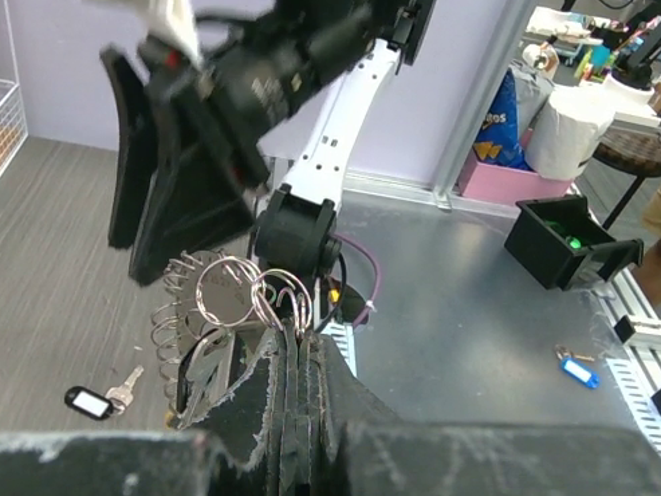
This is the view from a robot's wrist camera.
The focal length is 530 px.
Input: Pixel (488,128) farther than pixel (504,385) by, in cm?
Output: around 21.2 cm
Input: Checking: how far is pixel (286,31) from my camera right now, in cm?
Output: around 29.6 cm
Input: Depth of pixel (569,38) from the viewer, in cm?
Output: around 121.8 cm
Input: Distance of pixel (40,55) from camera < 30 cm? Return a boolean.
Output: false
Input: distance camera pixel (357,258)
(in cm)
Output: around 71.8 cm
